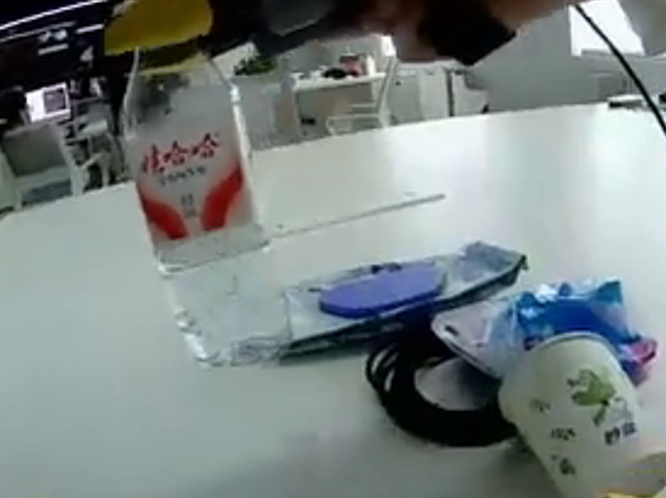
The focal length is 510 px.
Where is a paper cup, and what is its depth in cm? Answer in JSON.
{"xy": [569, 397], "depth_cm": 21.5}
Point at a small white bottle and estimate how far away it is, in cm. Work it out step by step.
Pixel: (185, 144)
Endpoints: (147, 220), (251, 194)
Apparent size = √((251 − 147)² + (220 − 194)²) = 107 px
Physical size ≈ 4.7 cm
Distance from the camera = focal length × physical size ÷ apparent size = 510 × 4.7 ÷ 107 = 22.4 cm
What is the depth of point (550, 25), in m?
2.64
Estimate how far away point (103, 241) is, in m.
0.70
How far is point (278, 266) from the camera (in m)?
0.54
